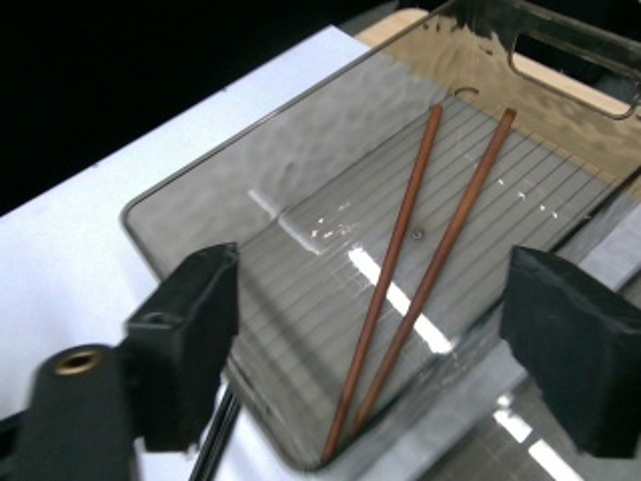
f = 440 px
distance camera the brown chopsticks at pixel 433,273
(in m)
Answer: 0.24 meters or so.
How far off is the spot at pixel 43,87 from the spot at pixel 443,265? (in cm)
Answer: My estimate is 36 centimeters.
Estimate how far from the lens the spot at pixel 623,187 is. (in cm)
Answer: Its depth is about 18 centimeters.
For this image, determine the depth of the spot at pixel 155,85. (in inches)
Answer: It's about 17 inches away.
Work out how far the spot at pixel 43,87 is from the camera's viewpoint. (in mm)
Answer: About 372 millimeters.
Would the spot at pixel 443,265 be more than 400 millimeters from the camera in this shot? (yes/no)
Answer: No.
